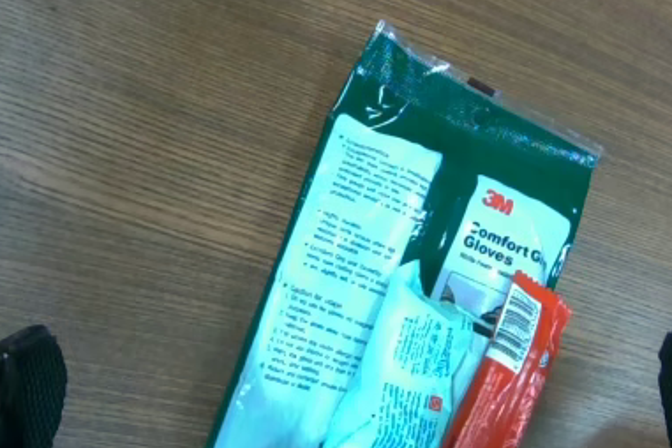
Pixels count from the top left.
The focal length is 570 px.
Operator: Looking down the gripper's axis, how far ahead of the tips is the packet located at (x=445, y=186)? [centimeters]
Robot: roughly 15.8 cm
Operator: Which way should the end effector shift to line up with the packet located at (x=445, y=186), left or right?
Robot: right
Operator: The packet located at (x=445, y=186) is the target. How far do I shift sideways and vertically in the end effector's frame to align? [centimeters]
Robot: 3.8 cm to the right and 5.5 cm down
